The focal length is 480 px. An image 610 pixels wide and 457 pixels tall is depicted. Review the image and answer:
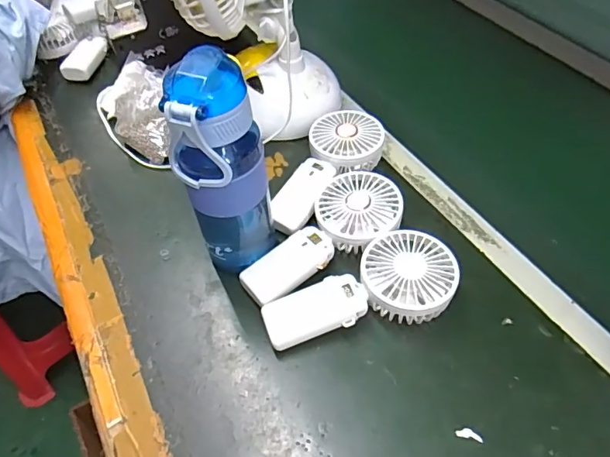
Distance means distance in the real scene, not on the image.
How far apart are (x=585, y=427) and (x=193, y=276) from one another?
37.5cm

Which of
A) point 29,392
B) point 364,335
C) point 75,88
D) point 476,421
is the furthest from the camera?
point 29,392

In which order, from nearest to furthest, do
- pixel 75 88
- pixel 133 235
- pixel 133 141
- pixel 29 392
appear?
pixel 133 235 → pixel 133 141 → pixel 75 88 → pixel 29 392

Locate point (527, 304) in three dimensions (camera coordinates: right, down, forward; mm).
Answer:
(211, 72, 458)

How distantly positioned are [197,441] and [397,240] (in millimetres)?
253

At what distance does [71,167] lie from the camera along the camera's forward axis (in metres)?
0.615

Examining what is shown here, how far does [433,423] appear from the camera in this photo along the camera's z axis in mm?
396

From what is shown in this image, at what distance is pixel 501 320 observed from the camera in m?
0.450

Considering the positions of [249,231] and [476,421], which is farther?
[249,231]

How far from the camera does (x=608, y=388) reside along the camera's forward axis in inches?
15.95

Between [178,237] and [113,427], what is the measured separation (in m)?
0.206

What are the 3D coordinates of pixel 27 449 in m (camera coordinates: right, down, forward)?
(-0.621, 0.495, 1.052)

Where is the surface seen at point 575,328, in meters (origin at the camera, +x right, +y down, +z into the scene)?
(0.251, 0.093, 0.450)

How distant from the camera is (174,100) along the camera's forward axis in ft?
1.126

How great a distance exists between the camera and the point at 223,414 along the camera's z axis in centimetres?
40.8

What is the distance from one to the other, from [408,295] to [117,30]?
0.551m

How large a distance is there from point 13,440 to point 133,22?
3.156ft

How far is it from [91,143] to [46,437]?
2.570 feet

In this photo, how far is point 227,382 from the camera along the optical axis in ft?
1.405

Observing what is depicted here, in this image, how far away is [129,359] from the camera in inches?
17.34

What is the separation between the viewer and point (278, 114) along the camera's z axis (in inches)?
23.26

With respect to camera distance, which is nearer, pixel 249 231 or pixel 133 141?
pixel 249 231

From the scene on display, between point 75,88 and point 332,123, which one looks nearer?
point 332,123
